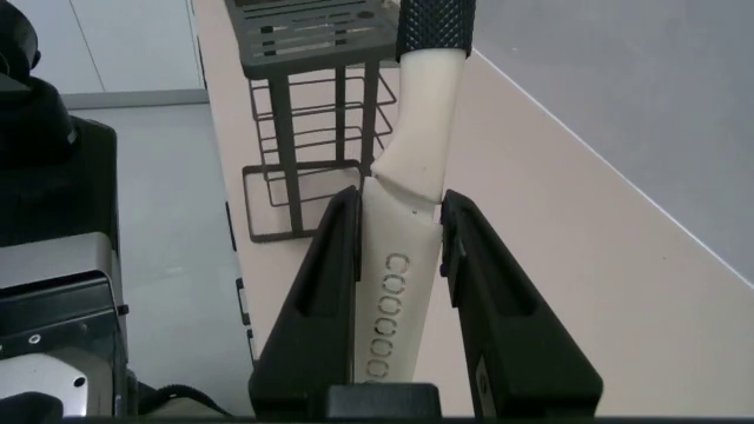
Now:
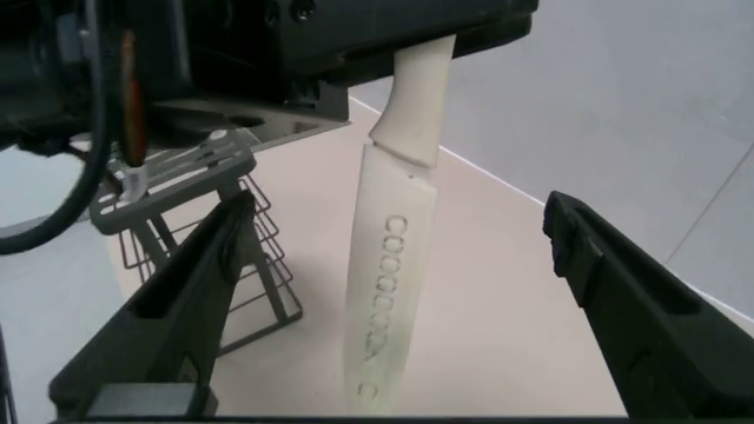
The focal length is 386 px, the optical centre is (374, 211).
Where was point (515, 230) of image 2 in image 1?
[613, 204]
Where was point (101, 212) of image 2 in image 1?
[242, 54]
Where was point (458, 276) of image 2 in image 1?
[542, 230]
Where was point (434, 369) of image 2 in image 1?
hidden
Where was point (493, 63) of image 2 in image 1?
[644, 20]
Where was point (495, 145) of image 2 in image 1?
[611, 115]
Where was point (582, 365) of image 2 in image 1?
[654, 351]
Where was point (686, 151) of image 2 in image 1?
out of view
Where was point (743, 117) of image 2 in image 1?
out of view
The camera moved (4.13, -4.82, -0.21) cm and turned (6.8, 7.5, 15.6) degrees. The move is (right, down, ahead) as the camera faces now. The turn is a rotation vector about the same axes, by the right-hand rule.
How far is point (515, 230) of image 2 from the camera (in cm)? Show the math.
Match in image 1: (613, 204)
Lens distortion: small
Corrected for the turn = (613, 204) rotated by (-6.8, -7.5, -15.6) degrees = (544, 195)
Disparity in y = 195 - 230 = -35 px
Pixels from centre = 195 - 211 = -16 px
Depth = (focal length × move down - pixels from centre × move ahead) / disparity = (386 × (-4.82) - (-16) × (-0.21)) / (-35) = (-1860.52 - 3.36) / (-35) = -1863.88 / (-35) = 53.3 cm
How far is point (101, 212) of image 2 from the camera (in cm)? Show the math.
Match in image 1: (242, 54)
Lens distortion: small
Corrected for the turn = (242, 54) rotated by (-6.8, -7.5, -15.6) degrees = (156, 145)
Disparity in y = 145 - 212 = -67 px
Pixels from centre = 145 - 211 = -66 px
Depth = (focal length × move down - pixels from centre × move ahead) / disparity = (386 × (-4.82) - (-66) × (-0.21)) / (-67) = (-1860.52 - 13.86) / (-67) = -1874.38 / (-67) = 28.0 cm
